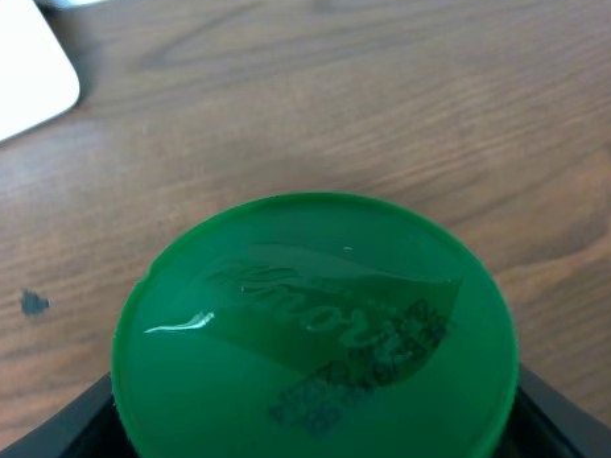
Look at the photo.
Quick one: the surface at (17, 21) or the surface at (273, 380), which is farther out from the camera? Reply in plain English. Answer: The surface at (17, 21) lies farther out.
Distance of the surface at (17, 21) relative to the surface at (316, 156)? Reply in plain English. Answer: The distance is about 0.179 metres.
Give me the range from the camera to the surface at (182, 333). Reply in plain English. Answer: The surface at (182, 333) sits about 0.070 metres away.
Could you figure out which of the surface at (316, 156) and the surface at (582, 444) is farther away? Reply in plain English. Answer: The surface at (316, 156) is deeper.
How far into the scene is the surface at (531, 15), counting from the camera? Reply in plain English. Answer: Around 0.309 metres.
